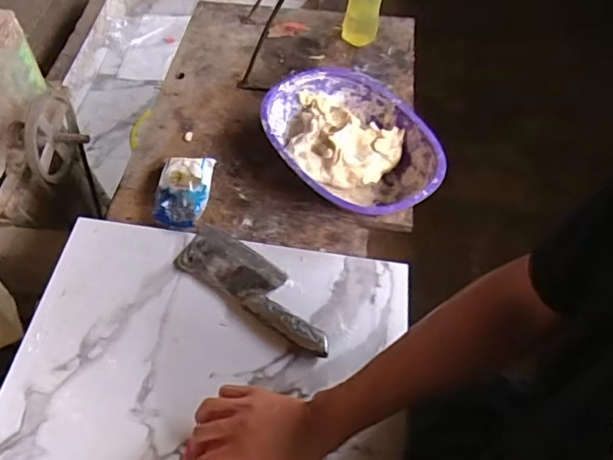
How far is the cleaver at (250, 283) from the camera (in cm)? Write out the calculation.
Edges: (179, 253), (328, 351)
True size ≈ 24.4 cm
Size in pixels = √((328 - 179)² + (351 - 253)²) = 178 px
Focal length ≈ 510 px
Distance = focal length × true size / size in pixels = 510 × 24.4 / 178 = 69.9 cm
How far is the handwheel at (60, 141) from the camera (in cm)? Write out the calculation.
Edges: (55, 86), (55, 185)
True size ≈ 21.2 cm
Size in pixels = 185 - 86 = 99 px
Distance = focal length × true size / size in pixels = 510 × 21.2 / 99 = 109.2 cm
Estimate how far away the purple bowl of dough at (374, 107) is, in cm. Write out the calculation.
Edges: (287, 76), (417, 204)
True size ≈ 29.2 cm
Size in pixels = √((417 - 287)² + (204 - 76)²) = 182 px
Distance = focal length × true size / size in pixels = 510 × 29.2 / 182 = 81.8 cm
